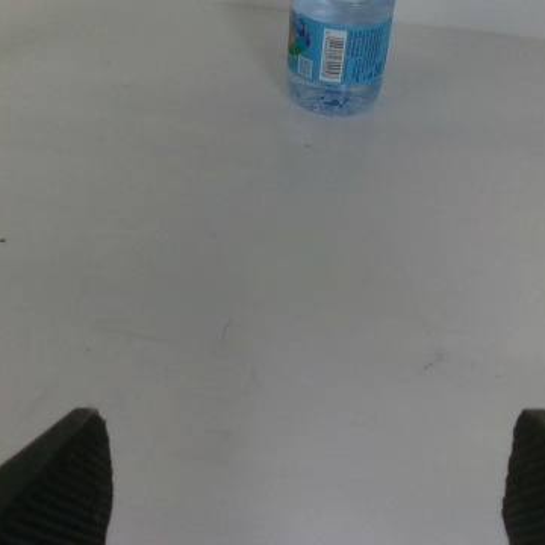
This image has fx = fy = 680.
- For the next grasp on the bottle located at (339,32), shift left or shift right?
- right
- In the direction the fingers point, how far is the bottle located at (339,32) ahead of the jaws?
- 35.9 cm
